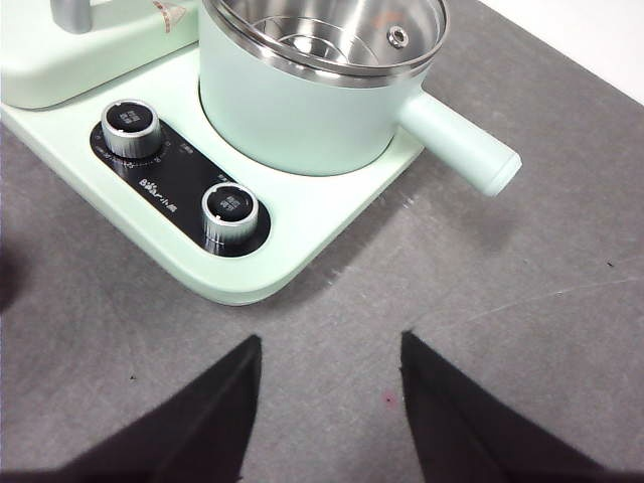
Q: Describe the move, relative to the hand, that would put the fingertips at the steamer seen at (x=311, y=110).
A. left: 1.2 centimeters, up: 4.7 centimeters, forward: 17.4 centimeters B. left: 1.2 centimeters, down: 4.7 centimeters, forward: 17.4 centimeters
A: A
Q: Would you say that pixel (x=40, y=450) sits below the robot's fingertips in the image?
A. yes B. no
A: A
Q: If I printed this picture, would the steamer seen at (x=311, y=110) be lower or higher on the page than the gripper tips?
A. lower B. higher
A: B
